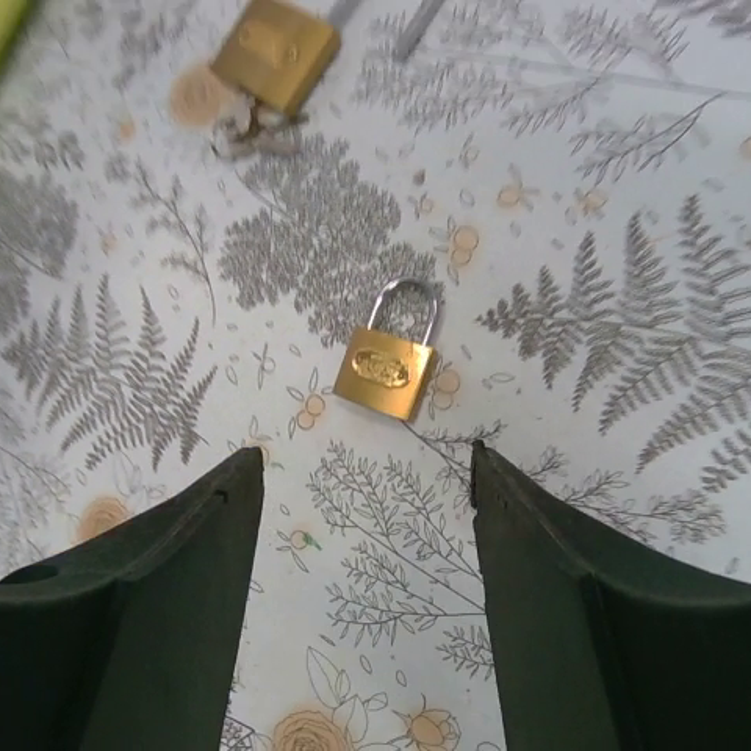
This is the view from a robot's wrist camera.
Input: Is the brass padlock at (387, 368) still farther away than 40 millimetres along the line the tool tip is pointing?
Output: Yes
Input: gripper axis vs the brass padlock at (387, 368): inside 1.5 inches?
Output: No
